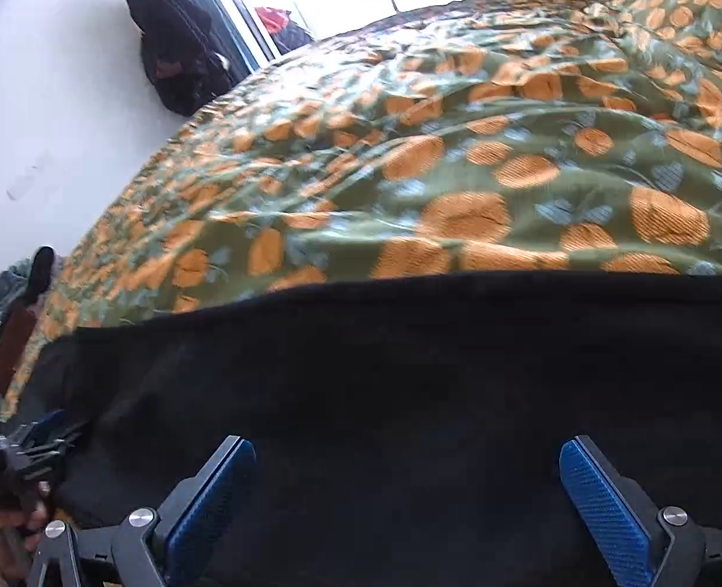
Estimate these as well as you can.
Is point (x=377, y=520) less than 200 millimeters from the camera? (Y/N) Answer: Y
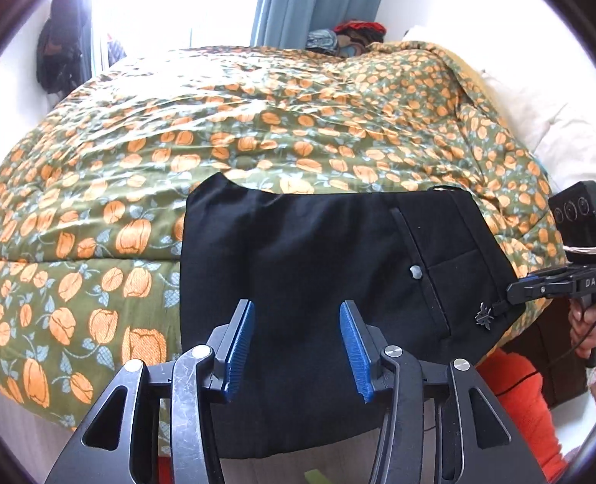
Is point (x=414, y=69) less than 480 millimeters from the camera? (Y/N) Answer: N
